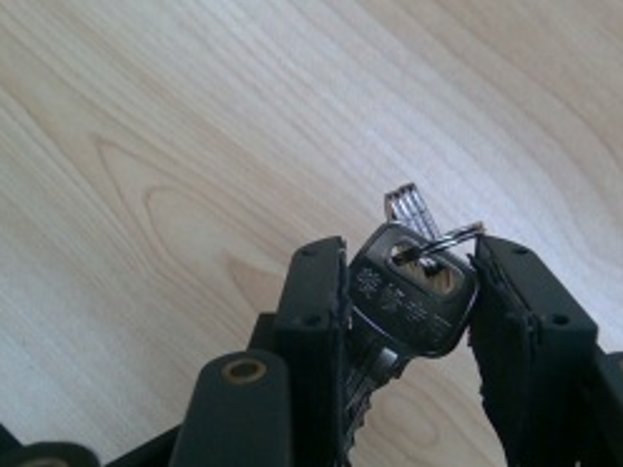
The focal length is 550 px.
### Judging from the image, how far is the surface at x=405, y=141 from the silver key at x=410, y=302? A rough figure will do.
Around 13 centimetres.

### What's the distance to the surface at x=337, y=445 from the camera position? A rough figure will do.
Around 8 centimetres.

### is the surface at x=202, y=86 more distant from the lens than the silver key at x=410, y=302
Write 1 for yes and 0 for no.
1

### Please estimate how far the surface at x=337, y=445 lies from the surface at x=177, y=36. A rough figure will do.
Around 19 centimetres.

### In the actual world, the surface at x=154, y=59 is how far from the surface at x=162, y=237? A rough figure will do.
Around 7 centimetres.

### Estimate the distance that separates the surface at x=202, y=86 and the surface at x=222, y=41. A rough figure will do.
Around 2 centimetres.

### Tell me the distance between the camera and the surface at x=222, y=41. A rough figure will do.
Around 22 centimetres.

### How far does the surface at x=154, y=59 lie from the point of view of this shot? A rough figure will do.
Around 22 centimetres.

